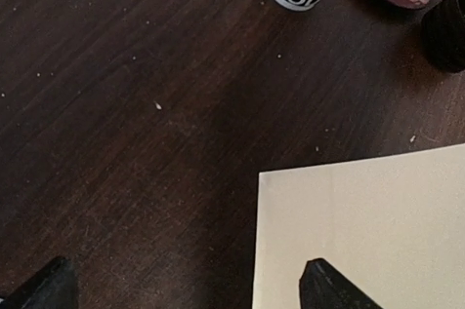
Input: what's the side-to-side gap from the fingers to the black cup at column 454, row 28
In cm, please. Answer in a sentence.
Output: Measured left/right from the fingertips, the black cup at column 454, row 28 sits 29.9 cm to the right.
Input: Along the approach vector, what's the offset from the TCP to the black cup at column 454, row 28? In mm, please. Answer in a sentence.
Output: The approach-axis offset between the TCP and the black cup at column 454, row 28 is 232 mm.
